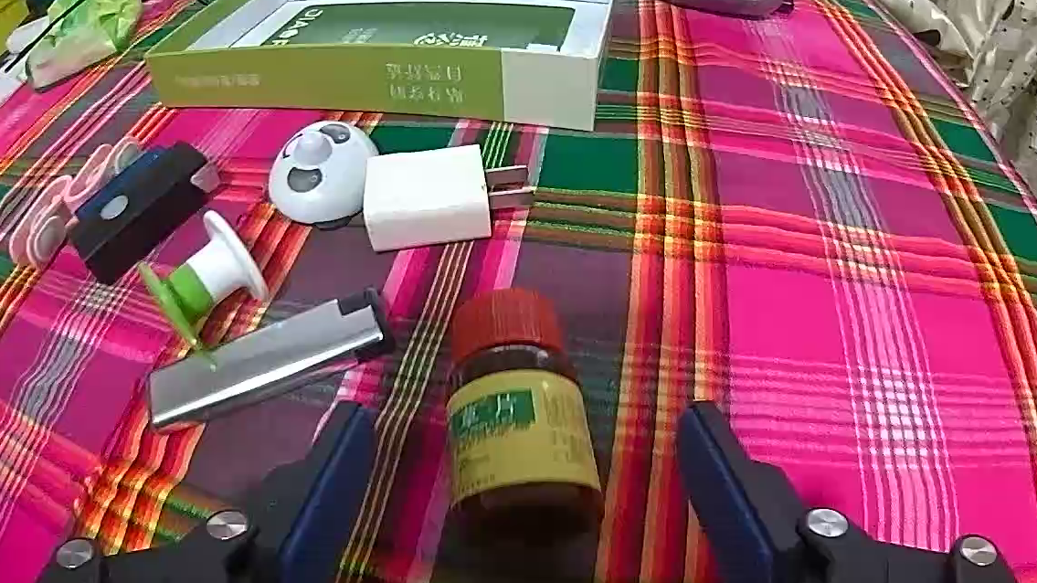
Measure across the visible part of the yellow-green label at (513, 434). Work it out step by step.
Physical size: about 2.8 cm
Edge pixels: (449, 440), (588, 427)
Apparent size = sqrt((588 - 449)^2 + (440 - 427)^2) = 140 px
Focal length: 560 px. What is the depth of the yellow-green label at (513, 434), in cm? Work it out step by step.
Depth = focal length * physical size / apparent size = 560 * 2.8 / 140 = 11.2 cm
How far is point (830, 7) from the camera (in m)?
0.349
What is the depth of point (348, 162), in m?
0.190
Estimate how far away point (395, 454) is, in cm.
13.4
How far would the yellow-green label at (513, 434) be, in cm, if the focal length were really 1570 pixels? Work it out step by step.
Depth = focal length * physical size / apparent size = 1570 * 2.8 / 140 = 31.4 cm
